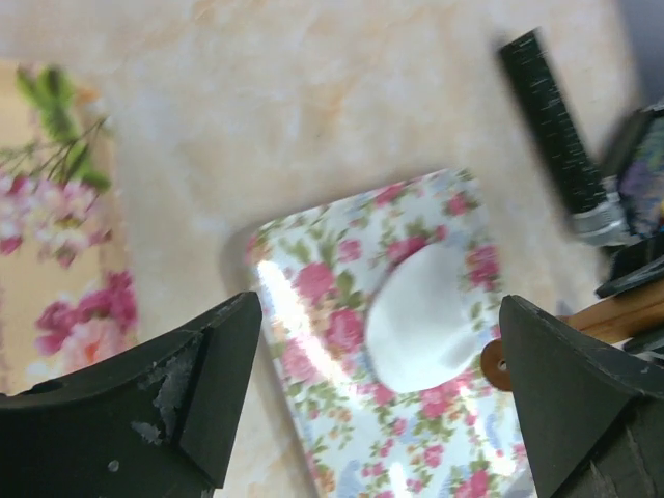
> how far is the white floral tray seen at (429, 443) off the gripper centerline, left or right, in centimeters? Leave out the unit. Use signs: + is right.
+4.0
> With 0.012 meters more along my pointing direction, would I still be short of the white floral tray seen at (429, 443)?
Yes
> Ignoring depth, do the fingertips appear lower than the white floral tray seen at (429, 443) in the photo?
No
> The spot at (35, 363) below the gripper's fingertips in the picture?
Yes
